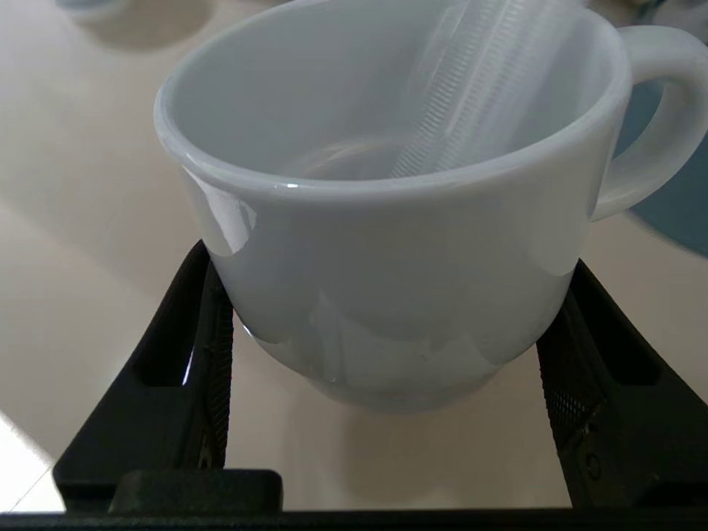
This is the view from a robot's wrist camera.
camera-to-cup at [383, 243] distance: 6 cm
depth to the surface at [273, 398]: 17 cm
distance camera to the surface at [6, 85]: 30 cm
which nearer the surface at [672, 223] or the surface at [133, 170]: the surface at [672, 223]
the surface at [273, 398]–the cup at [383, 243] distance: 13 cm
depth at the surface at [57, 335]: 19 cm
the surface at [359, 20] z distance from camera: 11 cm
